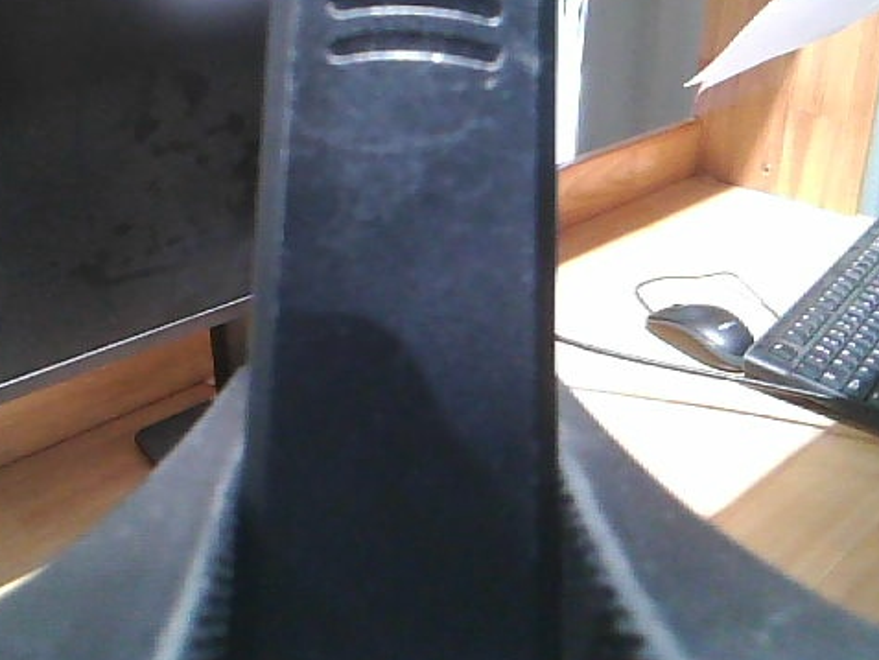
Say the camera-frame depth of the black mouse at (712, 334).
About 32.9 in.
